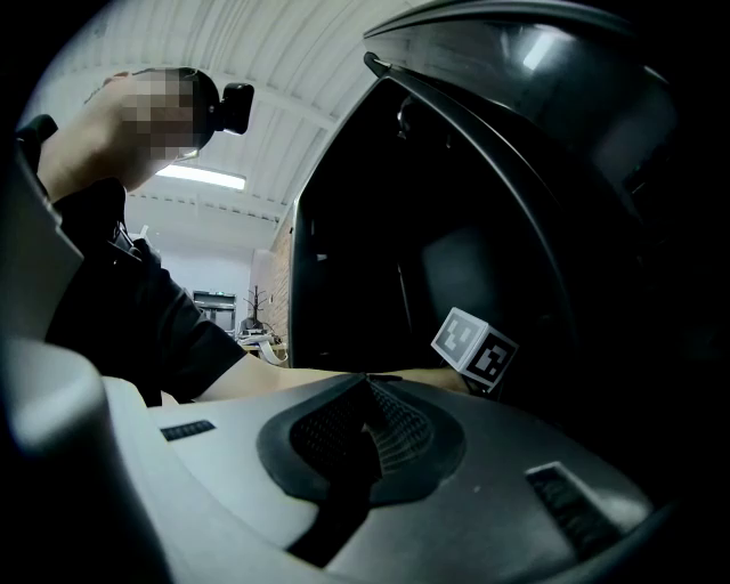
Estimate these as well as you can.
Can you measure the surface at (251, 191) to the surface at (282, 207)? [cm] Round it.

About 53 centimeters.

What's the depth of the surface at (251, 191) in this frame? [cm] Round it.

About 199 centimeters.

Can you tell me whether the surface at (283, 269) or the surface at (282, 207) is closer to the camera?

The surface at (283, 269).

dist the surface at (252, 189) to the surface at (277, 322)? [cm] Round it.

About 189 centimeters.

the surface at (448, 236) further than 90 centimeters from cam

No.

Please tell me the depth of the surface at (277, 322) as seen from the camera. [cm] Round it.

About 186 centimeters.

Is the surface at (252, 189) nearer than 400 centimeters to the camera or not?

Yes.

quick q: the surface at (291, 331) under 67 centimeters from the cam?

Yes.

